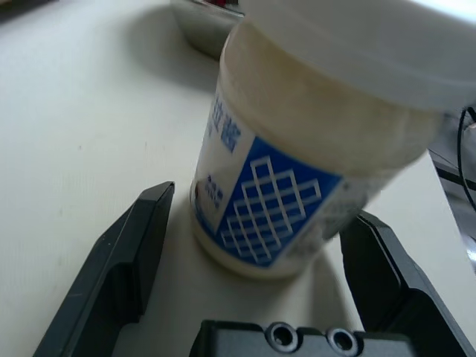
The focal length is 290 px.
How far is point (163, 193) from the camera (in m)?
0.09
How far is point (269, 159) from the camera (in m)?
0.07
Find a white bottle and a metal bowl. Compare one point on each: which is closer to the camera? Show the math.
White bottle: pixel (336, 88), depth ~ 5.8 cm
Metal bowl: pixel (205, 22), depth ~ 17.4 cm
Depths: 5.8 < 17.4
Closer: white bottle
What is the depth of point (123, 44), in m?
0.18
